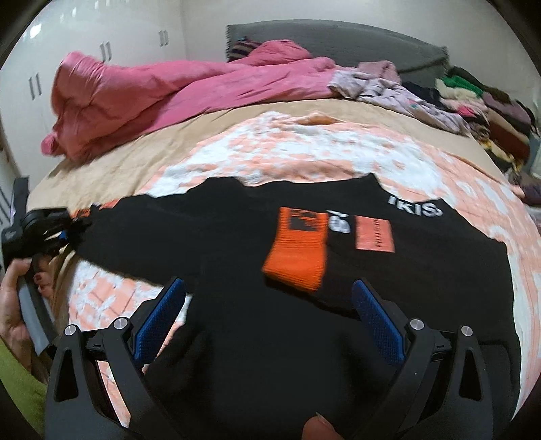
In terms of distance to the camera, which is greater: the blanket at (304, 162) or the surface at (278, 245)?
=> blanket at (304, 162)
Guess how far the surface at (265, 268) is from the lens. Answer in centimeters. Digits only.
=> 17.1
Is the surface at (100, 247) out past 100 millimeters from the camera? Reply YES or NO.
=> YES
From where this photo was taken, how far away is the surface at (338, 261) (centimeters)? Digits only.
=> 18.1
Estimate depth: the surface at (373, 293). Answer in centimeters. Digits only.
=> 9.0
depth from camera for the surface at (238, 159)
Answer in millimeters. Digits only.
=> 354
